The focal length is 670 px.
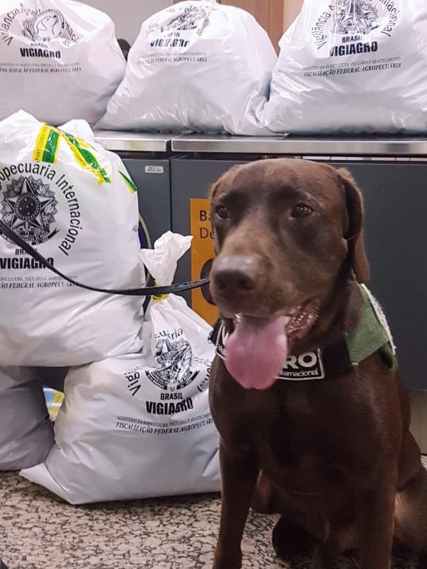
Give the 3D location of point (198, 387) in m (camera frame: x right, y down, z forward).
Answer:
(-0.03, 0.23, 1.55)

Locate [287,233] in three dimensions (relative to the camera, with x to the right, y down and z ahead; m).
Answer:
(0.11, -0.07, 0.98)

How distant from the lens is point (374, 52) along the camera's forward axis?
1.64m

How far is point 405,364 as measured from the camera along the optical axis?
1.72 metres

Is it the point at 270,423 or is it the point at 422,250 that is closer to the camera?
the point at 270,423

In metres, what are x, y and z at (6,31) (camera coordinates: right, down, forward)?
(-0.59, -0.72, 1.88)

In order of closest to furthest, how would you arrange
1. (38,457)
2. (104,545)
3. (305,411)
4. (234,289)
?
(234,289), (305,411), (104,545), (38,457)

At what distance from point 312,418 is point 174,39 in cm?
122

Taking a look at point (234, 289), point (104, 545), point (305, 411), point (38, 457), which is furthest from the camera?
point (38, 457)

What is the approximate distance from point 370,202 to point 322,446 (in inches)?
30.1

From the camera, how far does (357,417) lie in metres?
1.04

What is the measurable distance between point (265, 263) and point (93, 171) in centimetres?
79

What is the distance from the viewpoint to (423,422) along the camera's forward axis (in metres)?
1.81

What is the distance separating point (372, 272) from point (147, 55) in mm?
871

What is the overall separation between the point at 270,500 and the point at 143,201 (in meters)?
0.85

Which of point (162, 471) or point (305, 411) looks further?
point (162, 471)

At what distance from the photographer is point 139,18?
5.80 m

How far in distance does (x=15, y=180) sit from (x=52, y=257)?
19cm

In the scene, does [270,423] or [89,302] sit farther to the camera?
[89,302]

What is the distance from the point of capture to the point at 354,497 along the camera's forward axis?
1.10 meters

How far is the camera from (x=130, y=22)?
586cm

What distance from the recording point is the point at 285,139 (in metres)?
1.72

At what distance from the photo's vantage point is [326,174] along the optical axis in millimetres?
1040
